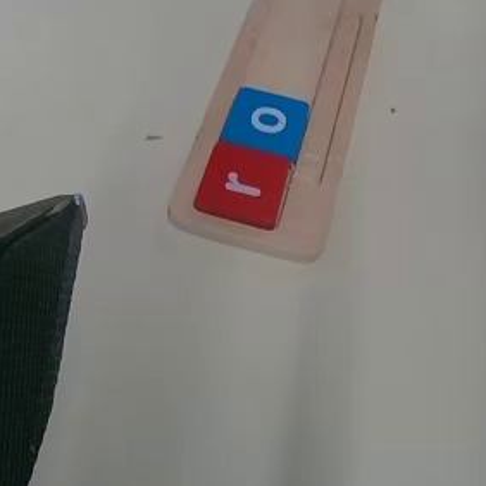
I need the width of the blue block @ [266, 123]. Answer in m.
0.033 m.

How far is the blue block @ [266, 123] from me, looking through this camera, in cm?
29.2 cm.

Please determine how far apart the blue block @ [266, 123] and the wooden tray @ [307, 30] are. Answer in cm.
7.0 cm.

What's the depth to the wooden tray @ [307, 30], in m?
0.338 m.

